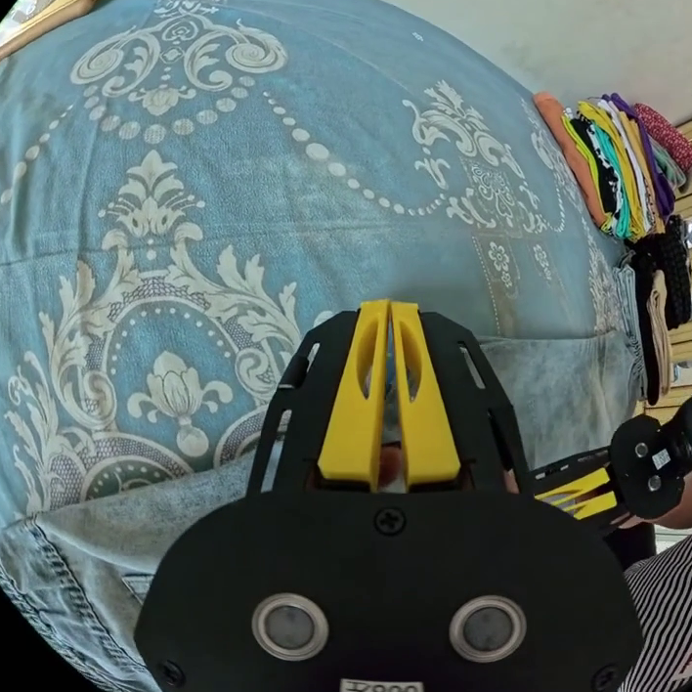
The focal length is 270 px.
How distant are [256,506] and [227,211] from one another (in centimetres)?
18.2

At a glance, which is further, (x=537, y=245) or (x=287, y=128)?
(x=537, y=245)

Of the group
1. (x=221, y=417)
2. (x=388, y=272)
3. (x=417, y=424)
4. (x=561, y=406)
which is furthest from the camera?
(x=561, y=406)

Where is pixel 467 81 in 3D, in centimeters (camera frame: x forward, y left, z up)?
(31.8, -20.4, 48.3)

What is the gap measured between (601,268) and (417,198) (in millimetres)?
566

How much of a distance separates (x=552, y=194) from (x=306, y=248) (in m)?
0.520

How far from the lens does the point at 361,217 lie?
0.684 ft

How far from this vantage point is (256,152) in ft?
0.588

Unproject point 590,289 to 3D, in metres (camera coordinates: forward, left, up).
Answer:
(0.390, -0.475, 0.100)

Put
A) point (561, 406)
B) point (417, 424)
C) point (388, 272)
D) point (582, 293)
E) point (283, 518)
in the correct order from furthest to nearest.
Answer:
point (582, 293)
point (561, 406)
point (388, 272)
point (417, 424)
point (283, 518)

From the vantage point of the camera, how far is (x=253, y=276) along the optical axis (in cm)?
17.4

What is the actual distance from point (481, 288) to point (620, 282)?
62.0 cm

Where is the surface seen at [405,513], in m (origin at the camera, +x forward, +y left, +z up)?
(0.052, -0.011, -0.036)

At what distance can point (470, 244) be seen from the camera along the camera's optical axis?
25.7 centimetres

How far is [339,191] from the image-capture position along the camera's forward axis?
204mm

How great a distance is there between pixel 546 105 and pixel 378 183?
75.2cm

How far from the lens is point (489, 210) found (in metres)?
0.280

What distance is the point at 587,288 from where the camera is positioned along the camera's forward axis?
0.383 m

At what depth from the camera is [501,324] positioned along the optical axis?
0.261 m

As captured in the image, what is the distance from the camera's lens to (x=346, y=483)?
0.219ft

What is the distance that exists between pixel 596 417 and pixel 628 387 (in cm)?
27.0

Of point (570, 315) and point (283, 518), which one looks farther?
point (570, 315)

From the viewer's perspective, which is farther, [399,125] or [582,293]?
[582,293]
